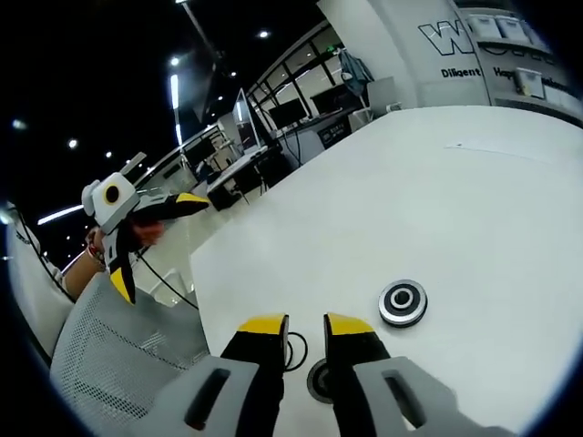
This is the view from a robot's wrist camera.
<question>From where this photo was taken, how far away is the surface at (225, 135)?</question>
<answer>473.3 centimeters</answer>
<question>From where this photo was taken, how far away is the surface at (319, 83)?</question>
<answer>308.6 centimeters</answer>
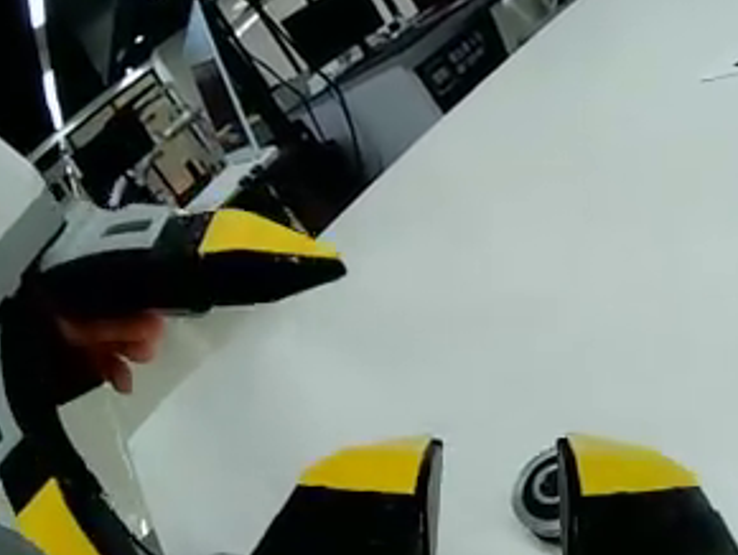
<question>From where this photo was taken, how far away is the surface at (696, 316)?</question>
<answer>22.5 centimeters</answer>
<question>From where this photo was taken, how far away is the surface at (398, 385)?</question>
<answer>34.8 centimeters</answer>
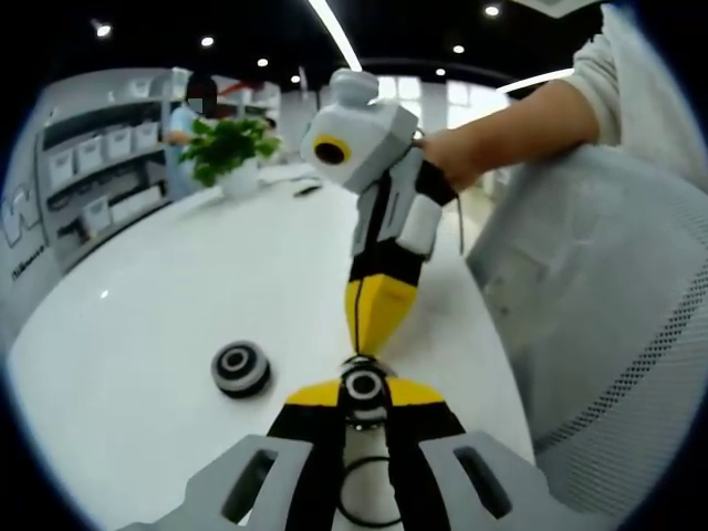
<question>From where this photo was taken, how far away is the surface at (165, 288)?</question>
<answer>24.4 centimeters</answer>
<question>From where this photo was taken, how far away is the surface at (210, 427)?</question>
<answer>10.5 centimeters</answer>
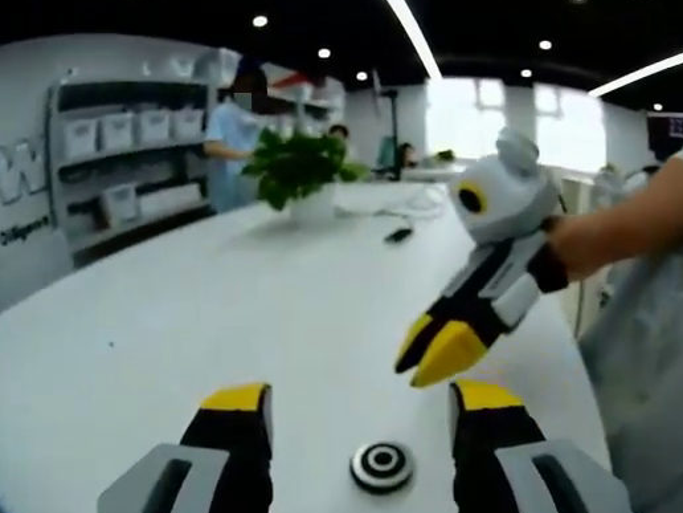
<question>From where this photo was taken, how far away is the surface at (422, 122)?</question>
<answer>469.1 centimeters</answer>
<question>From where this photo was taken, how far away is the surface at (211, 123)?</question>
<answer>139.5 centimeters</answer>
